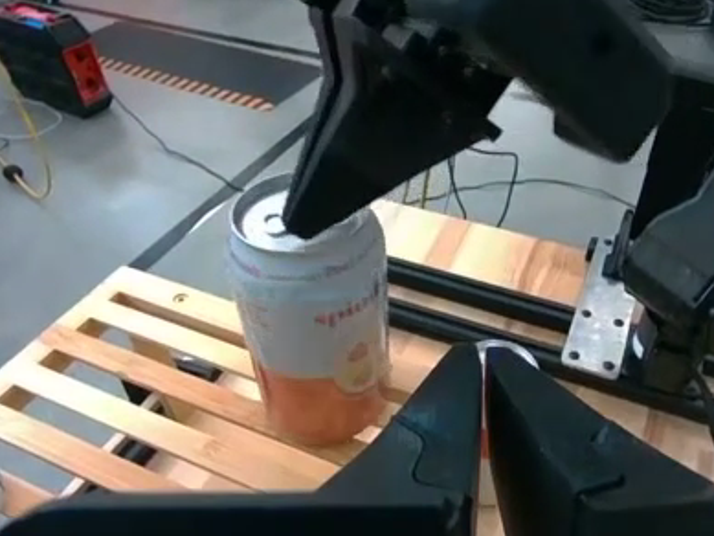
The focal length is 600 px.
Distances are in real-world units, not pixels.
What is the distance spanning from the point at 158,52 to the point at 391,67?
341.5 centimetres

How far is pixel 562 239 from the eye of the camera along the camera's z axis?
1.97 metres

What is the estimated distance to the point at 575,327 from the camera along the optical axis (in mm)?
523

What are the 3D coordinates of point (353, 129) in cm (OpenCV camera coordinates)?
(-0.1, -4.4, 19.0)

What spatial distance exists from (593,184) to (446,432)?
233.7cm

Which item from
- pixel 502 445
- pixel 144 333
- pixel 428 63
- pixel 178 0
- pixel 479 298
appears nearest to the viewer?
pixel 502 445

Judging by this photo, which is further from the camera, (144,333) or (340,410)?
(144,333)

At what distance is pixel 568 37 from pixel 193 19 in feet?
12.68

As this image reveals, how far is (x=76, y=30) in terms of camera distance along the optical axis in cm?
258.1

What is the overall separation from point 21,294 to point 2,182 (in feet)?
2.31

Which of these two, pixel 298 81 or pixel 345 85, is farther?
pixel 298 81

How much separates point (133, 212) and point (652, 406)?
2.06m

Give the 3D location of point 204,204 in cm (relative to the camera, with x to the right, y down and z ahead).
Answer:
(-54.3, -23.0, 223.4)

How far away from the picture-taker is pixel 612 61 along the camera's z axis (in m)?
0.12

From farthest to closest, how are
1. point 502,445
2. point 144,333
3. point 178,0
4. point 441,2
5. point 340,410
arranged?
1. point 178,0
2. point 144,333
3. point 340,410
4. point 441,2
5. point 502,445

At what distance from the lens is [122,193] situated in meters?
2.32

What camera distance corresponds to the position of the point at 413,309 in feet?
1.86

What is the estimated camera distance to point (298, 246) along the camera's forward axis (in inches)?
9.02

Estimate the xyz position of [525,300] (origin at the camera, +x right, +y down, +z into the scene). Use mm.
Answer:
(164, 31, 562)

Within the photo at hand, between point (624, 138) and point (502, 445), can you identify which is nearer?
point (502, 445)

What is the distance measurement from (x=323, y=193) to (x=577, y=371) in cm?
37.0

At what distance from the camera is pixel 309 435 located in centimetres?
29.3

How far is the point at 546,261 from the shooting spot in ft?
2.05
